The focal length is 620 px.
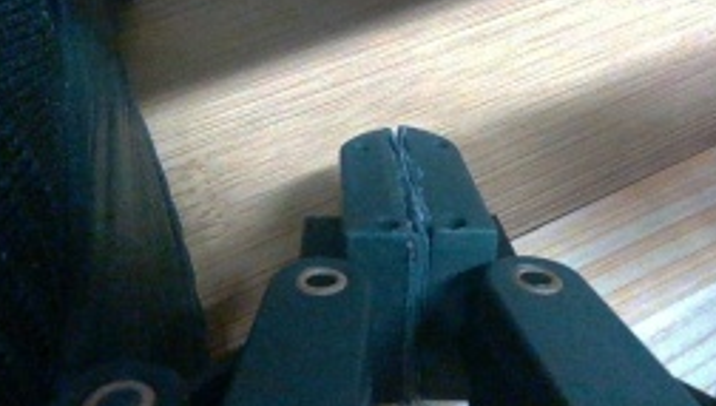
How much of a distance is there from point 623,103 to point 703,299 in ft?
0.14

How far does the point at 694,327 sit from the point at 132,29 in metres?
0.13

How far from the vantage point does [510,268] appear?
2.95 inches

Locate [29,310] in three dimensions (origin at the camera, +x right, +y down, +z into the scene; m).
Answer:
(-0.039, 0.013, 0.073)

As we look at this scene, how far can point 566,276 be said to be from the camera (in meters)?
0.07

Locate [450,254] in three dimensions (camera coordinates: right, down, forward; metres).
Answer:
(0.011, 0.006, 0.076)

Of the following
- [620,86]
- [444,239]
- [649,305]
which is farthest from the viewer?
[620,86]

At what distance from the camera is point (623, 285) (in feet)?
0.36

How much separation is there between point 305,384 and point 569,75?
10.2 centimetres

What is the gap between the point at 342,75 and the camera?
132 mm

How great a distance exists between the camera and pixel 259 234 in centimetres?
11.4

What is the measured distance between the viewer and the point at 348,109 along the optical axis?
0.419 ft

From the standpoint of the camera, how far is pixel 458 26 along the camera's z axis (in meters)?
0.14

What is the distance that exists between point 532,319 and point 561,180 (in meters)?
0.06

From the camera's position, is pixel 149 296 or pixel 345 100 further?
pixel 345 100

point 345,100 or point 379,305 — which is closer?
point 379,305

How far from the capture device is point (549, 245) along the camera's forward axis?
116 mm

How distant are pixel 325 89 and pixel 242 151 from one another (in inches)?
0.90

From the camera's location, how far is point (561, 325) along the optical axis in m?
0.06

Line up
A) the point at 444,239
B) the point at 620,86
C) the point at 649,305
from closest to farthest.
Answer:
the point at 444,239 → the point at 649,305 → the point at 620,86

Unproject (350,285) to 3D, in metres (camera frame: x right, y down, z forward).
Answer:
(-0.001, 0.009, 0.071)

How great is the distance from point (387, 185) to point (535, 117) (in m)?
0.06

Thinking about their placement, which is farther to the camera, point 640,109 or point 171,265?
point 640,109
